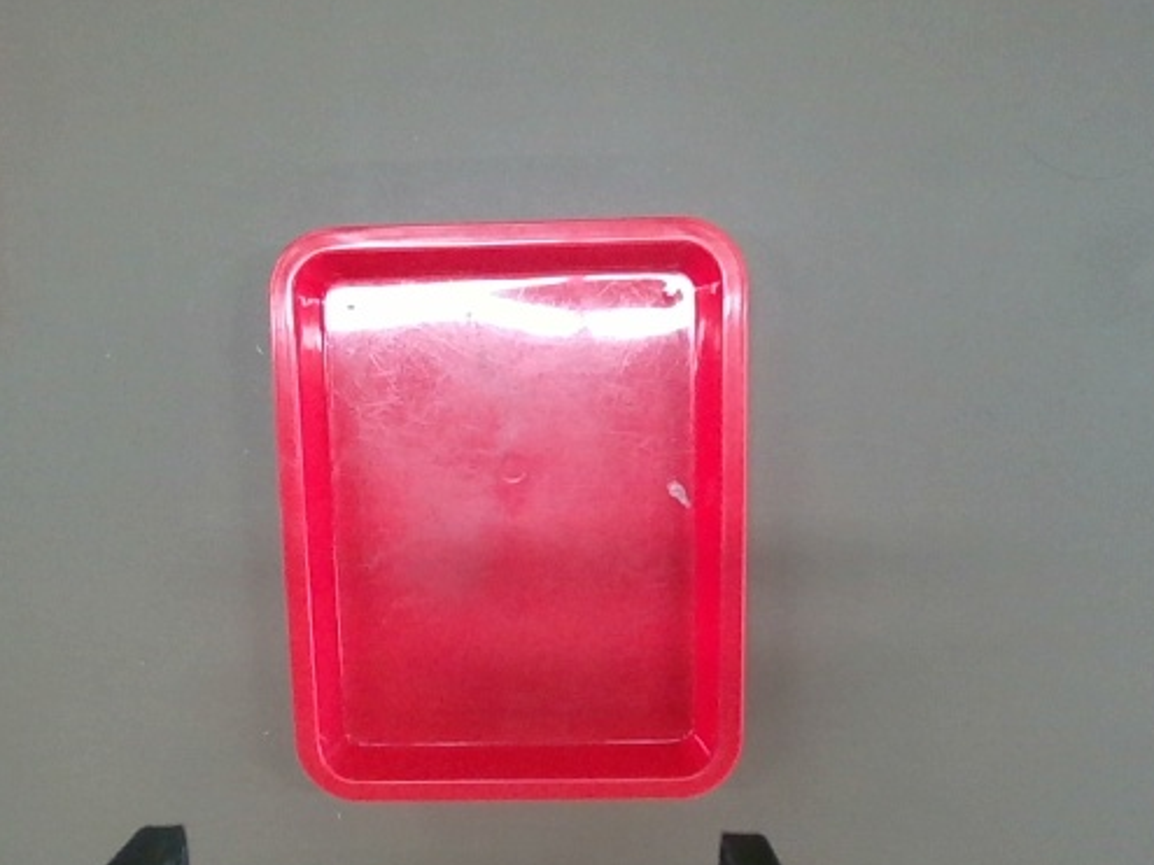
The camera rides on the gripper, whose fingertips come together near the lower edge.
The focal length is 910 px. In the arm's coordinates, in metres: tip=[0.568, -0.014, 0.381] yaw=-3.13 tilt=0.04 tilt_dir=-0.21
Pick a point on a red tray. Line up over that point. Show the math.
Red tray: pixel (518, 523)
Going straight down, the gripper lands at: (526, 557)
Gap right in the picture ≈ -0.004 m
Gap up in the picture ≈ 0.020 m
Picture right, in the arm's axes = (cos(yaw), sin(yaw)) = (cos(-3.13), sin(-3.13)) = (-1.000, -0.012)
Picture up, in the arm's axes = (-sin(yaw), cos(yaw)) = (0.012, -1.000)
Move = gap right · picture right + gap up · picture up = -0.004 · (-1.000, -0.012) + 0.020 · (0.012, -1.000) = (0.004, -0.020) m
Goal = tip + move = (0.568, -0.014) + (0.004, -0.020) = (0.572, -0.034) m
Length of the move = √(0.004² + (-0.020)²) = 0.02040 m
Lined up before the move (within 0.02 m)? 0.02040 ≥ 0.02, so no
